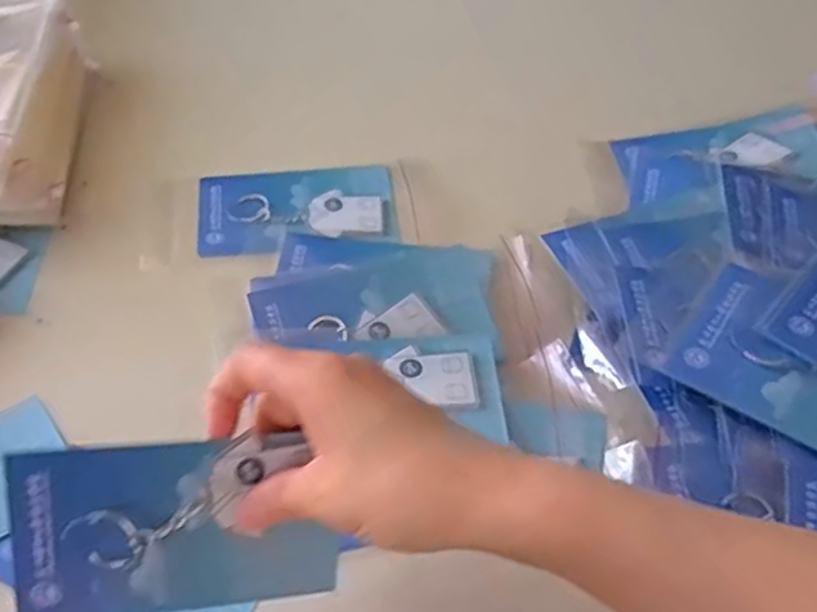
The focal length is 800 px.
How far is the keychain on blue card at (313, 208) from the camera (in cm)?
55.6
